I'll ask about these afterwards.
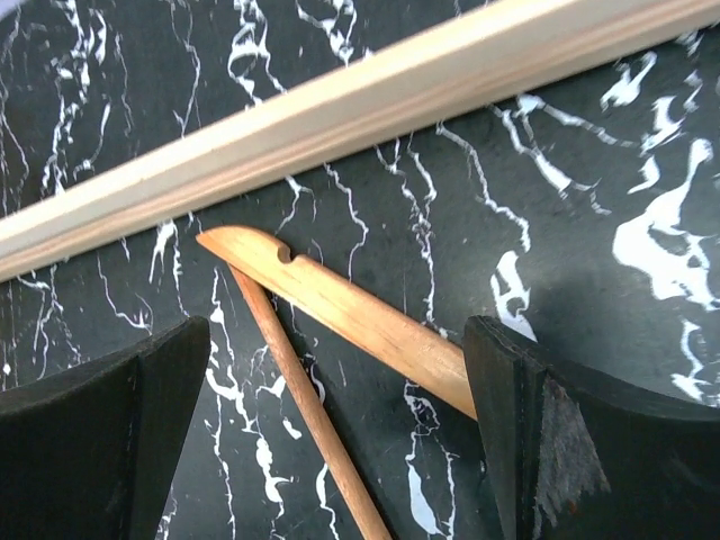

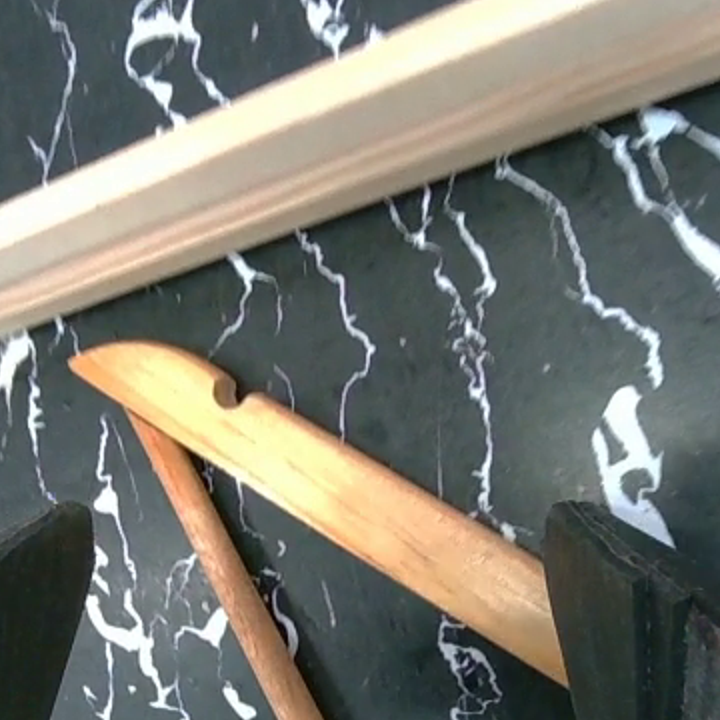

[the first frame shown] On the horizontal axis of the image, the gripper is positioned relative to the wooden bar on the left.
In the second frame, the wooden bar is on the right.
